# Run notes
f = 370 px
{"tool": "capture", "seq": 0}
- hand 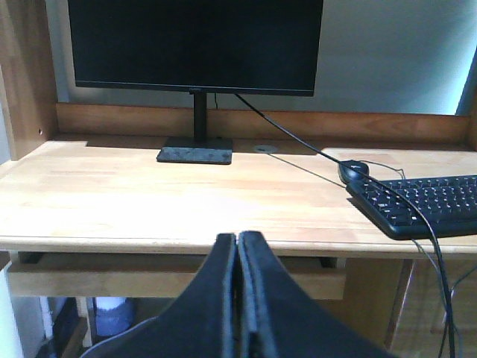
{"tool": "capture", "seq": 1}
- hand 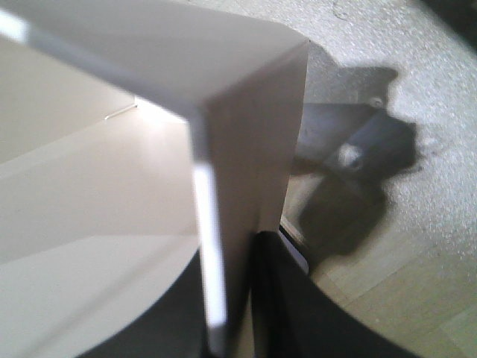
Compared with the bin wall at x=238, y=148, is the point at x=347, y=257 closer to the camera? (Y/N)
N
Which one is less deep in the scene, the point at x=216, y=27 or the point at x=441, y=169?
the point at x=216, y=27
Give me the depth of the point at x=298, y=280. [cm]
about 8.7 cm
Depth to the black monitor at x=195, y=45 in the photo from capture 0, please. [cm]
about 81.6 cm
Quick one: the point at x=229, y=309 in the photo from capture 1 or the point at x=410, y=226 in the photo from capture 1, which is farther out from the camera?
the point at x=410, y=226 in the photo from capture 1
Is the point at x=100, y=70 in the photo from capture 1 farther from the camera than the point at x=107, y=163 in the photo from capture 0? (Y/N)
N
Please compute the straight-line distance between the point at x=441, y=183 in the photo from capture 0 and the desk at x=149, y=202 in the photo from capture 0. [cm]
about 55.1 cm
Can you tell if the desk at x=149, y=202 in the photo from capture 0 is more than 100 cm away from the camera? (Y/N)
N
